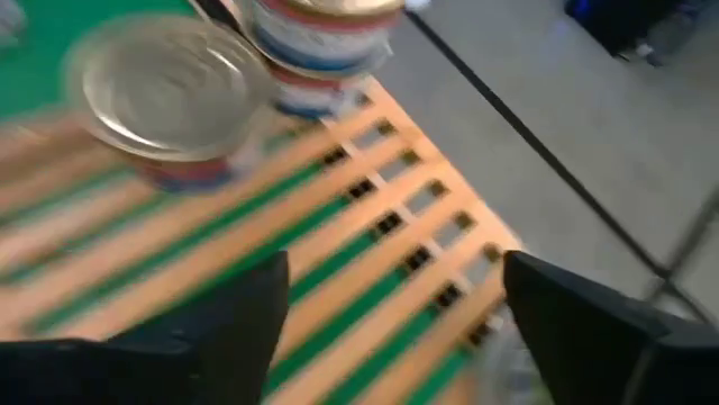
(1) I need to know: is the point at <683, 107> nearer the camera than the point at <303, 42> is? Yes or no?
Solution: no
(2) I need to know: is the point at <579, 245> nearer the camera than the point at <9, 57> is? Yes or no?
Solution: no
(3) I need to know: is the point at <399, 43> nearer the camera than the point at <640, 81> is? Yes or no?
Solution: yes
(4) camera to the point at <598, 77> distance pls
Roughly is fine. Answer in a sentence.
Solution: The camera is 208 cm from the point at <598, 77>.
